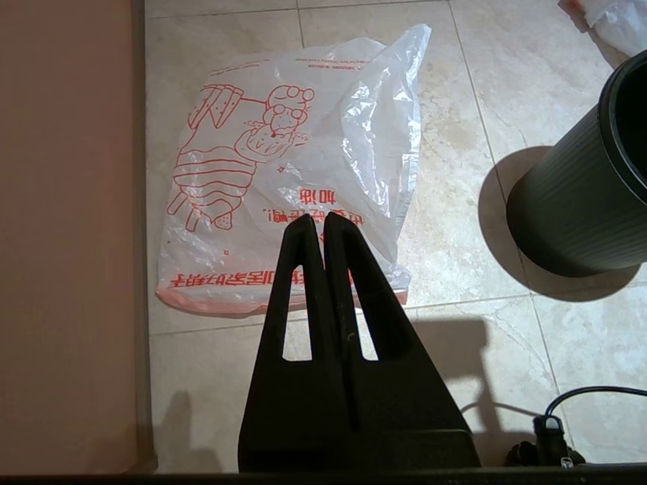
straight-line distance the new bag at (287, 174) to point (526, 402):
0.50m
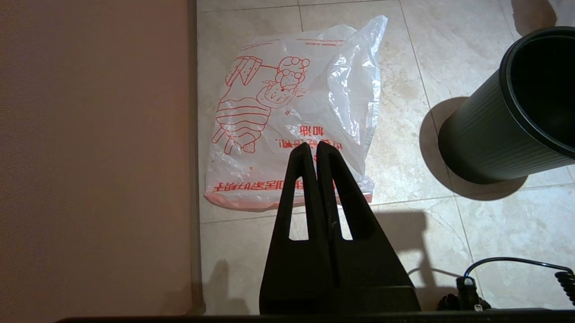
straight-line distance the bin at (516, 116) to point (475, 245):
0.35m
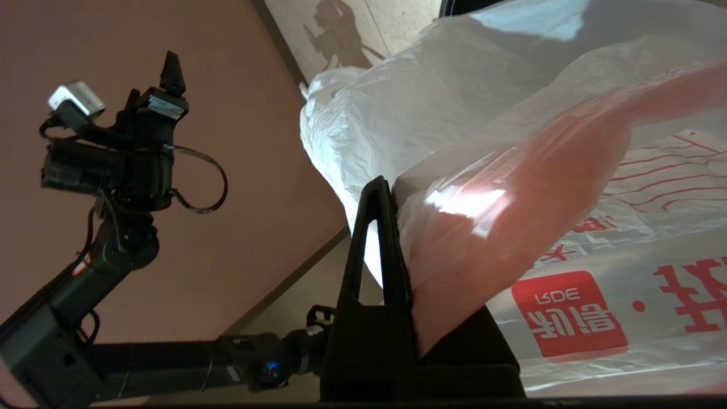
straight-line distance point (289, 95) to point (66, 257):
0.63m
